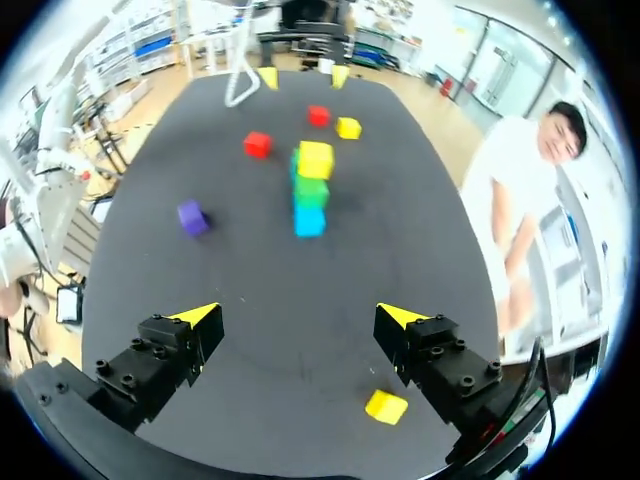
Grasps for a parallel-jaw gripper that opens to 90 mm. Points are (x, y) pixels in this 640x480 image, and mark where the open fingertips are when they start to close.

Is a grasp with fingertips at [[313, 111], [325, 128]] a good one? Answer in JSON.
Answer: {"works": true}

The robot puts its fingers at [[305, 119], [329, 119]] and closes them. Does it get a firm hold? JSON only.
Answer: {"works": true}

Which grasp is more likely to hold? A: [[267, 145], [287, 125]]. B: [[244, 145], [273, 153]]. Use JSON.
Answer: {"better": "B", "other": "finger_hits_object"}

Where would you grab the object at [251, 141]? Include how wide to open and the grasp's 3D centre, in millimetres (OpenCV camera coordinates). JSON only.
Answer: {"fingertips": [[245, 141], [272, 160]], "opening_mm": 72, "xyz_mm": [-80, -136, 325]}

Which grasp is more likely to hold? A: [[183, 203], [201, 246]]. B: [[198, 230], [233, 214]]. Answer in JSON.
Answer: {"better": "A", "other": "finger_hits_object"}

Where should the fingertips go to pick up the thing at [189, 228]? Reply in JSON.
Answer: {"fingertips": [[179, 228], [212, 214]]}

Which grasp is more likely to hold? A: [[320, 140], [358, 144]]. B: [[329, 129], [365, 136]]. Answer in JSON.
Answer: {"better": "B", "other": "misses"}

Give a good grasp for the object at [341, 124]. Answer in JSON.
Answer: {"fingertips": [[332, 126], [362, 136]]}

